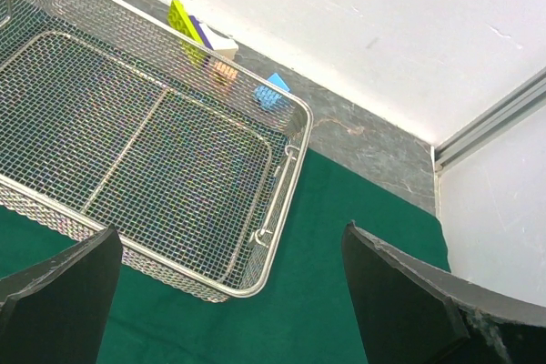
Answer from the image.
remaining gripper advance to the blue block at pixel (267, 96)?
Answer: Approx. 30.2 cm
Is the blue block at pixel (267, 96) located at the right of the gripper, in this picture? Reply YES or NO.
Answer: YES
